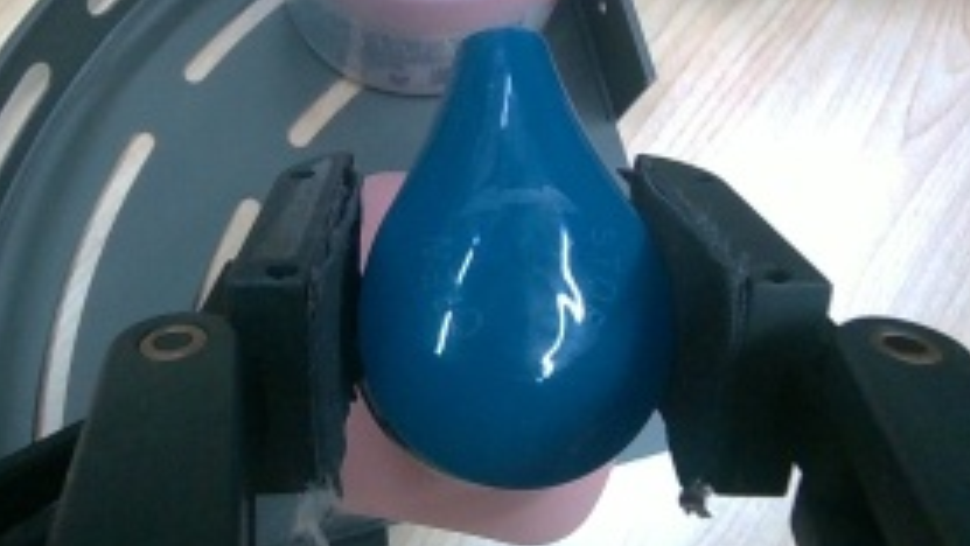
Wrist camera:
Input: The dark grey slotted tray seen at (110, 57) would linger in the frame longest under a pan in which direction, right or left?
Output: left
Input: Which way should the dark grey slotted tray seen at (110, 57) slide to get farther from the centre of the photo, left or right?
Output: left
